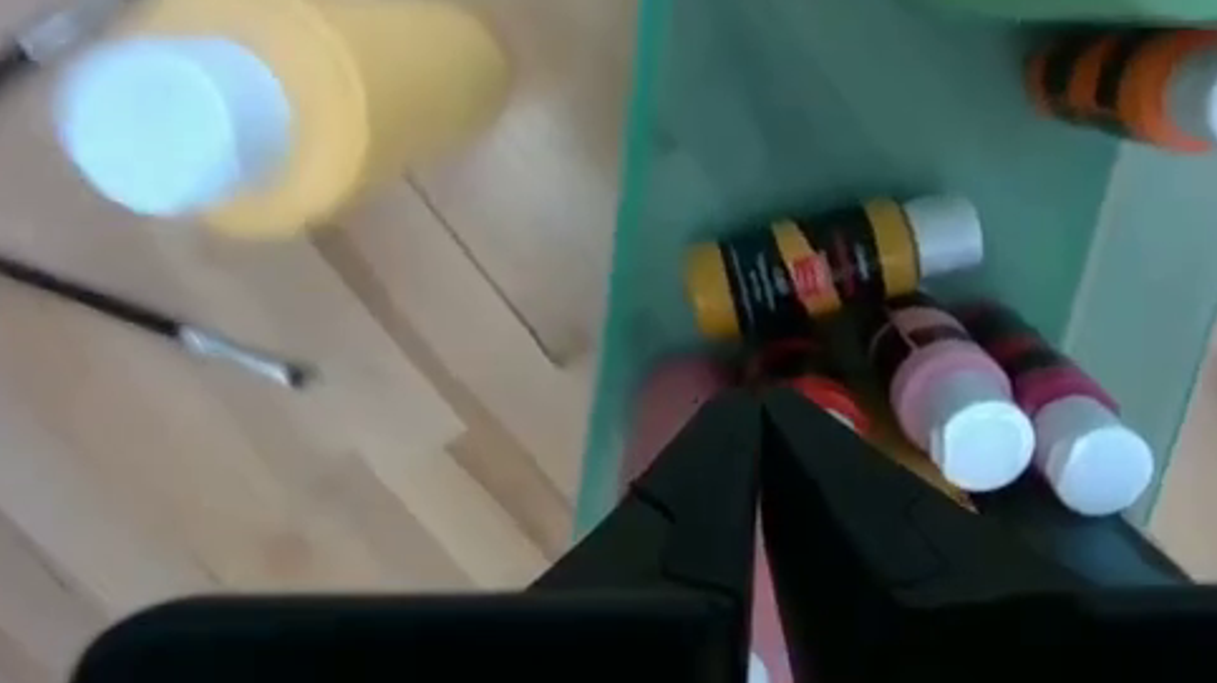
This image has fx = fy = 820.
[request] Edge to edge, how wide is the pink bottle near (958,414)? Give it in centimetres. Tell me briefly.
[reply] About 3 cm, judging by the image.
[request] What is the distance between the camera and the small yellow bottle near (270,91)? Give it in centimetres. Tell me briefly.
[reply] 14 cm from the camera.
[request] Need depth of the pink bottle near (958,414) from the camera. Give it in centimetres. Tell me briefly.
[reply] 21 cm or so.
